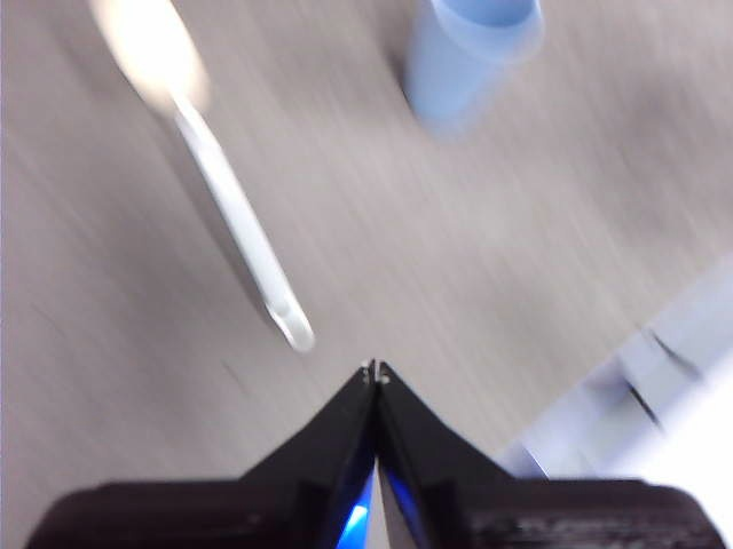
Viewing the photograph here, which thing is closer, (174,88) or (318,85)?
(174,88)

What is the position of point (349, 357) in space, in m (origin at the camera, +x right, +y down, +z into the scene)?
(-0.018, 0.059, 0.373)

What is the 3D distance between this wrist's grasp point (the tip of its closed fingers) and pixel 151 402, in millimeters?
257

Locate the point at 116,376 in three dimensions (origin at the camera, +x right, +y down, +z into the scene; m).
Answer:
(-0.168, 0.066, 0.340)

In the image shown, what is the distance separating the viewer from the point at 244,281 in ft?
1.25

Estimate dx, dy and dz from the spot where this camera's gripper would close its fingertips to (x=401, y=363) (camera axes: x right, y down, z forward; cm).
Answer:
(1.9, 3.7, 24.5)

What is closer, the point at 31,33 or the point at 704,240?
the point at 31,33

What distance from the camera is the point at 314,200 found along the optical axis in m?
0.41

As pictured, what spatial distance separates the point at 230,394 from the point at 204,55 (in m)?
0.29

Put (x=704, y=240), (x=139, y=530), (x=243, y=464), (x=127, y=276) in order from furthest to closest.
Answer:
(x=704, y=240) → (x=127, y=276) → (x=243, y=464) → (x=139, y=530)

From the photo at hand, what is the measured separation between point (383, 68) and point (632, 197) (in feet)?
0.84

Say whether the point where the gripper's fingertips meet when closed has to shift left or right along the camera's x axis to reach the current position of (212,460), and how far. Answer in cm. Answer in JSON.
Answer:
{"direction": "left", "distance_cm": 10.3}

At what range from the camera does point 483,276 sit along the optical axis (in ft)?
1.37

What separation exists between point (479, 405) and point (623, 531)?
33.6cm

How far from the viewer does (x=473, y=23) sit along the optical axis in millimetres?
415

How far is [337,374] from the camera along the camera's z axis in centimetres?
36.6

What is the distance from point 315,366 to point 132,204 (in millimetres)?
182

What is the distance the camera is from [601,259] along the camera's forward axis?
445 mm

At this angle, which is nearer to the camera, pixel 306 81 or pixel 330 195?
pixel 330 195

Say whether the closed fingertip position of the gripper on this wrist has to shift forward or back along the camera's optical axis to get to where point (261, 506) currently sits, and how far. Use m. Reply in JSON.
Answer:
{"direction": "back", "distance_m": 0.079}

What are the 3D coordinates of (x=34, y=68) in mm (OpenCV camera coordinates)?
(-269, -165, 412)

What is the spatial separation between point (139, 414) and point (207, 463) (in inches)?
2.14

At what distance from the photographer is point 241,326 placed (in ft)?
1.20

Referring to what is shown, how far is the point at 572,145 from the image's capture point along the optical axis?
48.6 cm

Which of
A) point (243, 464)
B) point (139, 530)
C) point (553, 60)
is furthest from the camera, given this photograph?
point (553, 60)

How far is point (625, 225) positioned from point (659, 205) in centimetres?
4.6

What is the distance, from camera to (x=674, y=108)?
530 millimetres
